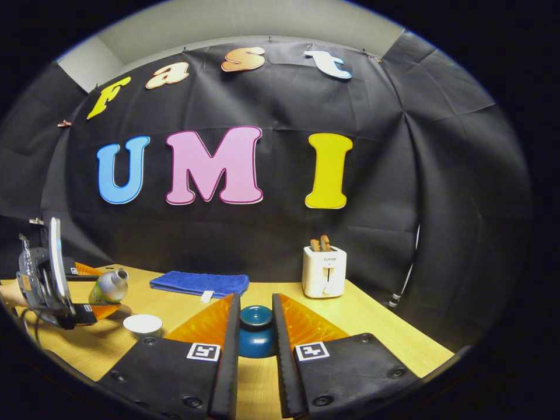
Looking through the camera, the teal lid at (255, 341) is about 88 mm away.
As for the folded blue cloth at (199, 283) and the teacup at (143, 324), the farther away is the folded blue cloth.
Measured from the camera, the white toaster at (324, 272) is 517 mm away.
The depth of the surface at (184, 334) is 69 mm.
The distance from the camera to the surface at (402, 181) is 602 mm.
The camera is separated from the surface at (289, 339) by 75 mm.
